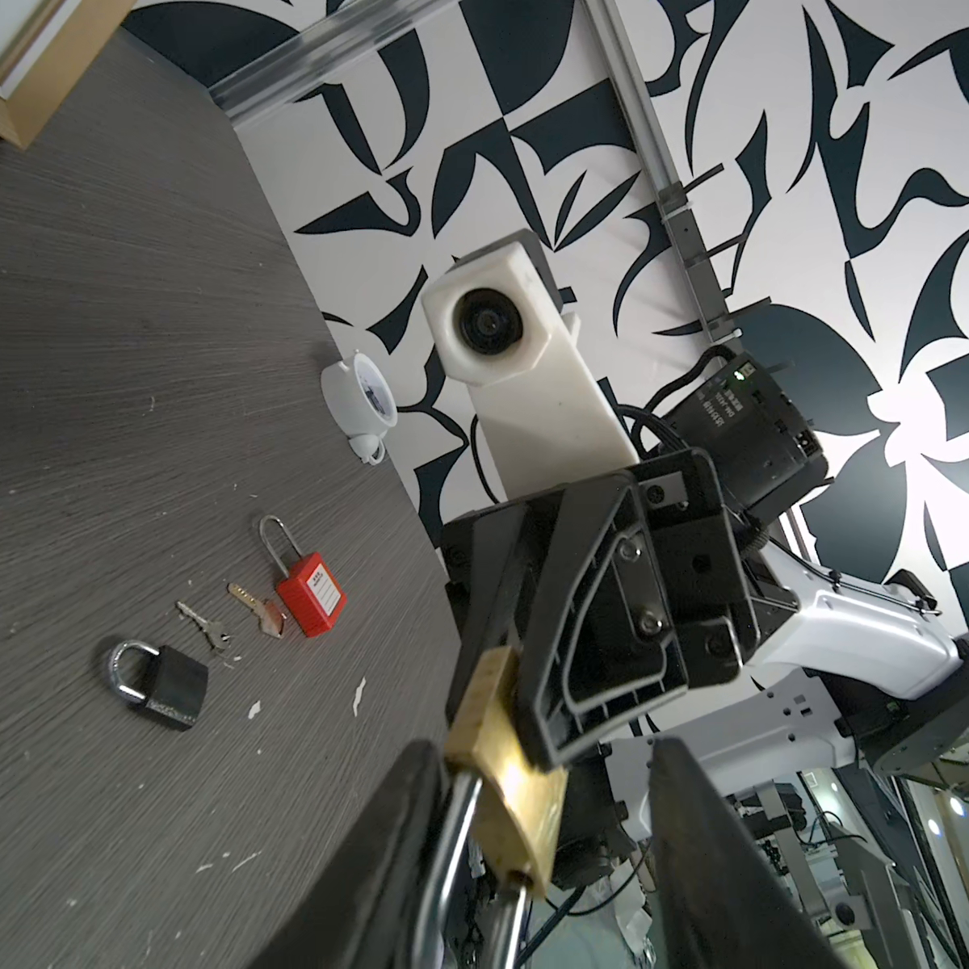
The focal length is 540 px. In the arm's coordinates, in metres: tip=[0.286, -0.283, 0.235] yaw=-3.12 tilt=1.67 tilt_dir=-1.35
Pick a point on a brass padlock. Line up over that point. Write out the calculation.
Brass padlock: pixel (507, 757)
Spot straight below the gripper: (503, 792)
Offset right in the picture ≈ -0.001 m
Offset up in the picture ≈ 0.006 m
Picture right, in the arm's axes = (cos(yaw), sin(yaw)) = (cos(-3.12), sin(-3.12)) = (-1.000, -0.022)
Picture up, in the arm's axes = (-sin(yaw), cos(yaw)) = (0.022, -1.000)
Move = offset right · picture right + offset up · picture up = -0.001 · (-1.000, -0.022) + 0.006 · (0.022, -1.000) = (0.001, -0.006) m
New position = tip + move = (0.286, -0.283) + (0.001, -0.006) = (0.287, -0.289) m
Length of the move = √(0.001² + (-0.006)²) = 0.006 m
Lined up before moving (within 0.02 m)? 0.006 < 0.02, so yes
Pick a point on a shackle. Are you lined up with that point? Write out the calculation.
Shackle: pixel (450, 837)
Spot straight below the gripper: (503, 792)
Offset right in the picture ≈ -0.004 m
Offset up in the picture ≈ -0.010 m
Picture right, in the arm's axes = (cos(yaw), sin(yaw)) = (cos(-3.12), sin(-3.12)) = (-1.000, -0.022)
Picture up, in the arm's axes = (-sin(yaw), cos(yaw)) = (0.022, -1.000)
Move = offset right · picture right + offset up · picture up = -0.004 · (-1.000, -0.022) + (-0.010) · (0.022, -1.000) = (0.004, 0.010) m
New position = tip + move = (0.286, -0.283) + (0.004, 0.010) = (0.290, -0.273) m
Length of the move = √(0.004² + 0.010²) = 0.011 m
Lined up (within 0.02 m)? 0.011 < 0.02, so yes
